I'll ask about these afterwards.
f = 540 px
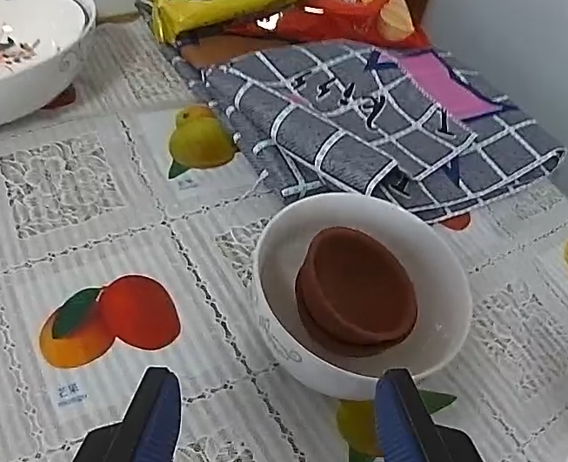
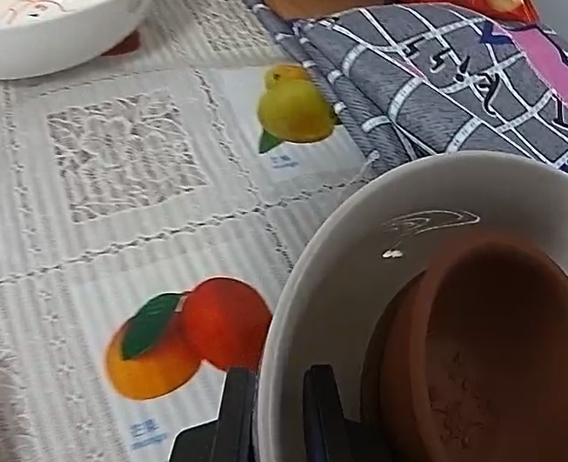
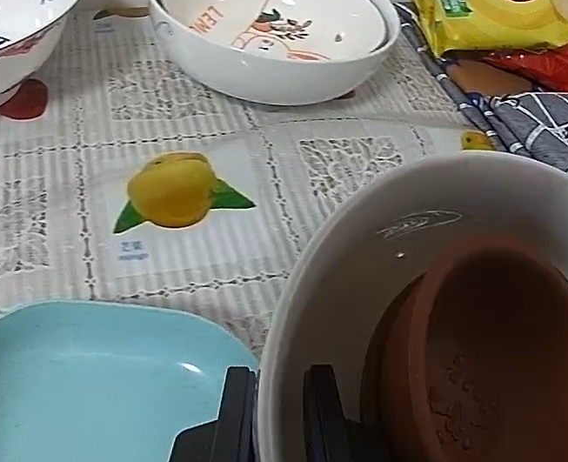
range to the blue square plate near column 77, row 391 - 22.8 cm
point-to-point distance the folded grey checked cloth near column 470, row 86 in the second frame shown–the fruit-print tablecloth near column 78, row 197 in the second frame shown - 26.8 cm
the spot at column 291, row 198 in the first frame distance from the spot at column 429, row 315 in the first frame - 12.9 cm
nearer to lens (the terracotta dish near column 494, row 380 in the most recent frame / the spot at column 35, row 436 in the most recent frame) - The terracotta dish near column 494, row 380 in the most recent frame
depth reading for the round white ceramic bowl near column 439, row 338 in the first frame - 28.3 cm
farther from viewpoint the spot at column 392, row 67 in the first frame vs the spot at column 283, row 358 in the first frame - The spot at column 392, row 67 in the first frame
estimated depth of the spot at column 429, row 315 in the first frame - 29.9 cm
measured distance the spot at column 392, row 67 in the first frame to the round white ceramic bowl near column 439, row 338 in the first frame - 26.7 cm
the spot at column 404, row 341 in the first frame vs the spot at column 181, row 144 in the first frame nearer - The spot at column 404, row 341 in the first frame
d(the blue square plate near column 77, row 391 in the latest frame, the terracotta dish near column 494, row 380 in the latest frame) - 18.4 cm
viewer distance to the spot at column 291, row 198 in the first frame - 37.3 cm
